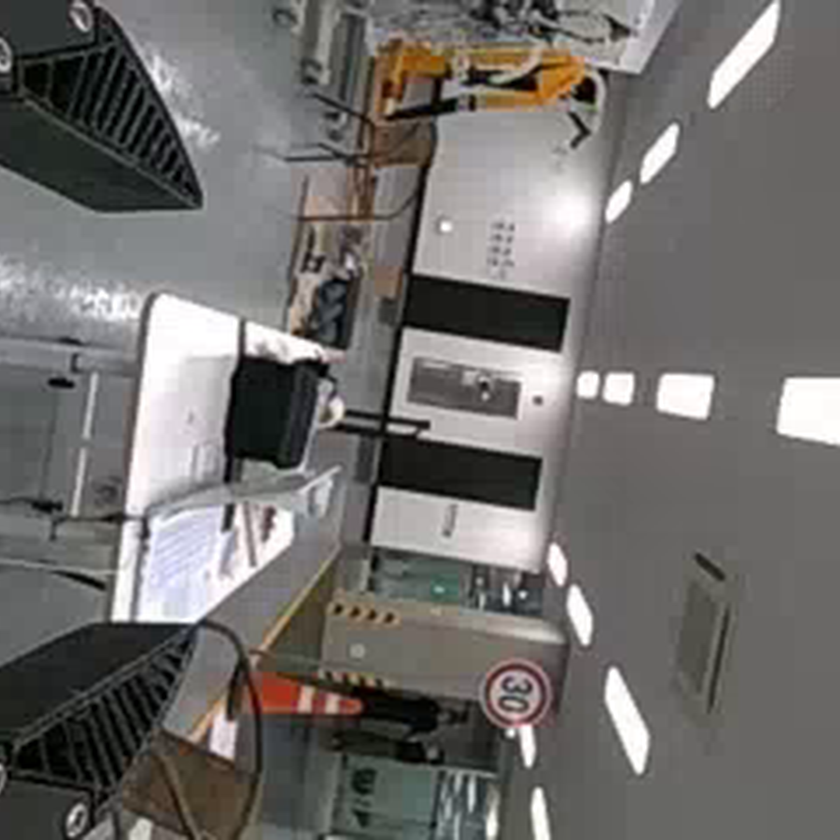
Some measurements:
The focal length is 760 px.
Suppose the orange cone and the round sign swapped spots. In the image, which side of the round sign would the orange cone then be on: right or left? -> right
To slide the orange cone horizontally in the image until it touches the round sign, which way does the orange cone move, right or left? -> right
